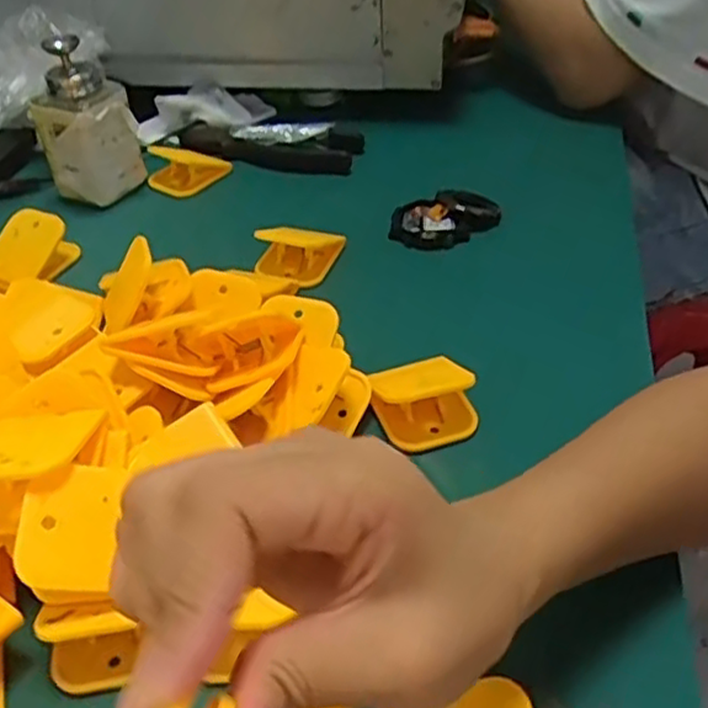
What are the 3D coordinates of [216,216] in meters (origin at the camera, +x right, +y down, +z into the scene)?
(-0.107, -0.106, 0.566)

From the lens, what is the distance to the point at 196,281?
415mm

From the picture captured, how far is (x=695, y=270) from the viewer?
2.633 ft

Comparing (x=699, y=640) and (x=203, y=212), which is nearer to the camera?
(x=203, y=212)

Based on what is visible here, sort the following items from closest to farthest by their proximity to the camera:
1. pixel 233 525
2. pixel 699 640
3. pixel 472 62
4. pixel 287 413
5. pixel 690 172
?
pixel 233 525, pixel 287 413, pixel 472 62, pixel 690 172, pixel 699 640

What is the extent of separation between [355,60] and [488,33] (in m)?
0.11

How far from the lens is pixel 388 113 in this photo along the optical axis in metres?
0.64

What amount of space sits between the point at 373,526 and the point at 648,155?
0.70 meters

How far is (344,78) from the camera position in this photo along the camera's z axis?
24.50 inches

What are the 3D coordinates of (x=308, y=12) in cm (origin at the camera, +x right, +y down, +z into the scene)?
(-3.7, -27.6, 58.9)

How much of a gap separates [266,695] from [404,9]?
1.694 ft

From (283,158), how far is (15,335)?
282mm

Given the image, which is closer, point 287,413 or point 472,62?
point 287,413

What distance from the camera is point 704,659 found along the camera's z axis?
1.01m

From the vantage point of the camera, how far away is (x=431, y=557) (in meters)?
0.18

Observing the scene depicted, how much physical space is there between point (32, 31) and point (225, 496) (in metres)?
0.51

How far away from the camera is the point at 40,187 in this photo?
0.58 metres

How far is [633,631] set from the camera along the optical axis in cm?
29.3

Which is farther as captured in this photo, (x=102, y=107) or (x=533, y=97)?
(x=533, y=97)

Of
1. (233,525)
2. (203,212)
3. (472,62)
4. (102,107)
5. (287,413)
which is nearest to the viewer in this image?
(233,525)

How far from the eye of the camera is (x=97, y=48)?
564 millimetres

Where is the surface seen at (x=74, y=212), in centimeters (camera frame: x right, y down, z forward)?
(-21.4, -10.8, 56.1)

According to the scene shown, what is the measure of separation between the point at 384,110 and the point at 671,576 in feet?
1.51
